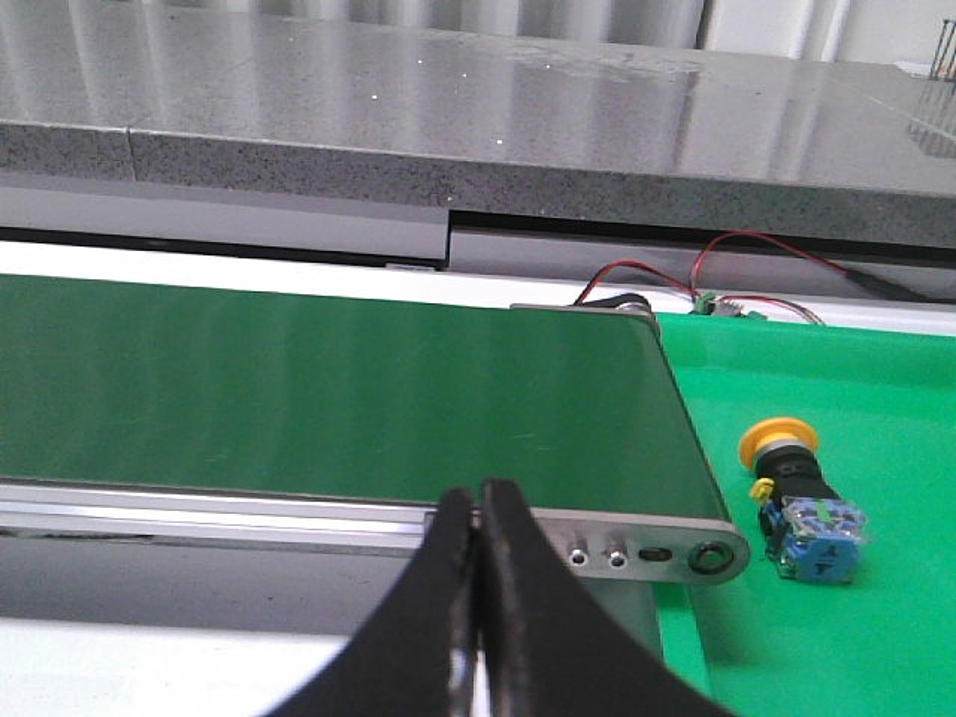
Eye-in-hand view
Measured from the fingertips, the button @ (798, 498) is 0.247 meters away.
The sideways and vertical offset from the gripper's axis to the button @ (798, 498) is 0.139 meters right and 0.104 meters down.
